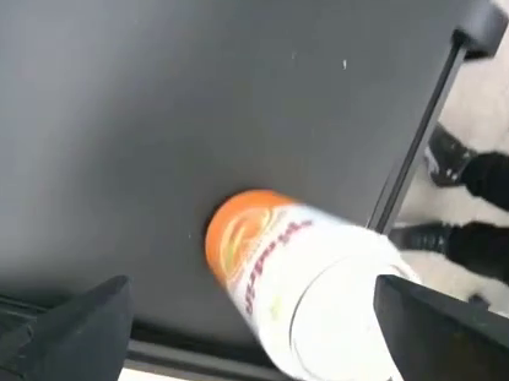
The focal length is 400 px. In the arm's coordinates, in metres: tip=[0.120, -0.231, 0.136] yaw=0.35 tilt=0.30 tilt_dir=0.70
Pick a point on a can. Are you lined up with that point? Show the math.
Can: at (296, 262)
Where the gripper would land: (169, 204)
Error right in the image ≈ 0.027 m
Error up in the image ≈ -0.002 m
Image right, in the arm's axes = (cos(yaw), sin(yaw)) = (cos(0.35), sin(0.35)) = (0.939, 0.343)
Image up, in the arm's axes = (-sin(yaw), cos(yaw)) = (-0.343, 0.939)
Move = error right × image right + error up × image up = 0.027 × (0.939, 0.343) + (-0.002) × (-0.343, 0.939) = (0.026, 0.007) m
New position = tip + move = (0.120, -0.231) + (0.026, 0.007) = (0.146, -0.224) m
Length of the move = √(0.026² + 0.007²) = 0.027 m
Lined up (within 0.02 m)? 0.027 ≥ 0.02, so no
